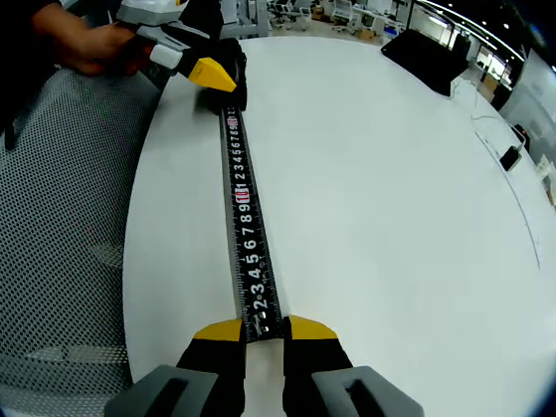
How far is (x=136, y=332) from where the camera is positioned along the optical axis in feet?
0.366

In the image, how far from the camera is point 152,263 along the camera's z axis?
140 mm

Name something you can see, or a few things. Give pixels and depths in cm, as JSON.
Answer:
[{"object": "case", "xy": [230, 73], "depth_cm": 19.5}, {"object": "blade", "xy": [243, 200], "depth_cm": 15.8}]

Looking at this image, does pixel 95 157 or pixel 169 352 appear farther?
pixel 95 157

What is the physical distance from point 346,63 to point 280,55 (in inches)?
5.01

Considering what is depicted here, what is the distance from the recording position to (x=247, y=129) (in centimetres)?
21.3

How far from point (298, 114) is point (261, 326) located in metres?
0.215

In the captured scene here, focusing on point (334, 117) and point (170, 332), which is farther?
point (334, 117)

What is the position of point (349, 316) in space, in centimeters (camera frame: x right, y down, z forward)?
(5.0, 7.4, 12.6)

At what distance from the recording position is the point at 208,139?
0.676 ft

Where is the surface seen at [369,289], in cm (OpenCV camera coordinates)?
(6.7, 5.8, 13.5)

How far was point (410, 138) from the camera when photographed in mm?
215

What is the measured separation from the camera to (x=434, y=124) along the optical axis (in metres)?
0.238

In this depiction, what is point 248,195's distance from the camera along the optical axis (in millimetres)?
161

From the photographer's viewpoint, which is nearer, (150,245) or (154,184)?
(150,245)

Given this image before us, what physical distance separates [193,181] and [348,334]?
17.7 centimetres

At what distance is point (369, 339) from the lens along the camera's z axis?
117 millimetres

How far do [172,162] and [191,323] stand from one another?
0.152 metres
